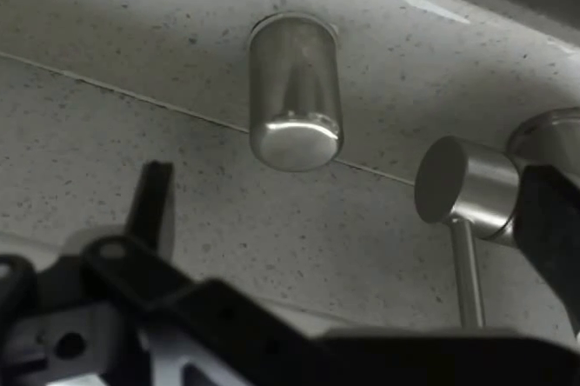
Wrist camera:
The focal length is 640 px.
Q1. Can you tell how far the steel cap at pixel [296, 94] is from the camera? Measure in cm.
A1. The camera is 27.7cm from the steel cap at pixel [296, 94].

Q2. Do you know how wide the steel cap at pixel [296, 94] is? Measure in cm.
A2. 4.0cm or so.

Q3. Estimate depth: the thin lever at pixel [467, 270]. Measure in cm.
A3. I'd estimate 28.3cm.

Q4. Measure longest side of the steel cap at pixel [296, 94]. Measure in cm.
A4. 7.6cm end to end.

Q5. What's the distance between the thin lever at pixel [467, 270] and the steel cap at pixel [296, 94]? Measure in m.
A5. 0.110m

